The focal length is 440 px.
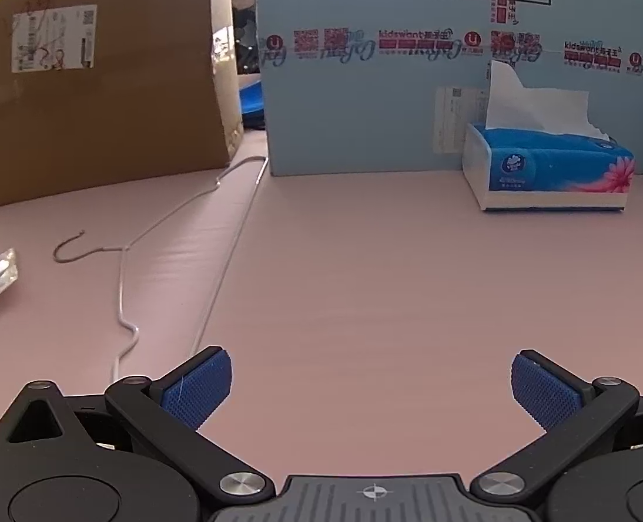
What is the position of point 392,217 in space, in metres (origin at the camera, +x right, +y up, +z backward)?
(0.063, 0.039, -0.388)

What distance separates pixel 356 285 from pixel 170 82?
13.23 inches

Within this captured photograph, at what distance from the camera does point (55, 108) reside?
18.02 inches

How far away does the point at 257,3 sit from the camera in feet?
1.253

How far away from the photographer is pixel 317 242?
0.360 m

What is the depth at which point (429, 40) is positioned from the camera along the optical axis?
0.392m

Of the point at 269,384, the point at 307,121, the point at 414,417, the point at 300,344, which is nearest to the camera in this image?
the point at 414,417

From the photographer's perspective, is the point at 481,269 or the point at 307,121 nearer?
the point at 481,269

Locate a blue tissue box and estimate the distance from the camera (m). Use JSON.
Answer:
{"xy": [549, 168], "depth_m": 0.345}

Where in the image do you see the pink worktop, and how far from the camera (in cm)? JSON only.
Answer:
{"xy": [376, 282], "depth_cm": 30.9}

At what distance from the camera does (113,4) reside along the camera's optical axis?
0.398 metres

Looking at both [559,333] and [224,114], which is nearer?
[559,333]

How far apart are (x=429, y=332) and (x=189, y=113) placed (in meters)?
0.382

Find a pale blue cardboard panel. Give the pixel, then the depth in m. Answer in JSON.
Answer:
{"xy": [464, 47], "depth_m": 0.392}

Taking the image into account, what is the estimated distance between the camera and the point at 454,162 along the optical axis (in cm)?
46.1

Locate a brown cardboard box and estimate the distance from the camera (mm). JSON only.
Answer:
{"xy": [94, 83], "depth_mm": 447}

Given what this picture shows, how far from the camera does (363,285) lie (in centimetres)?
30.7

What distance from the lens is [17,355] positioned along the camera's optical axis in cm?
26.6

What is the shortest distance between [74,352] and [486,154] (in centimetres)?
36.2

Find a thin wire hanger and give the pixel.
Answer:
(164,235)

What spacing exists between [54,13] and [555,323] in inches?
23.51

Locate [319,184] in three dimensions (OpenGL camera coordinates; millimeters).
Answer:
(-3, 81, -460)
